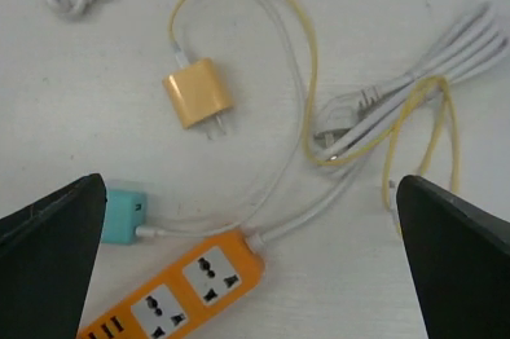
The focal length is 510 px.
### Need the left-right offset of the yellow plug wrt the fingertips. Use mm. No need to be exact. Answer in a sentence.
The lateral move that lines the hand up with the yellow plug is 41 millimeters left.

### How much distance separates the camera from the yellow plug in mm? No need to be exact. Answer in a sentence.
From the viewpoint of this photo, the yellow plug is 385 millimeters away.

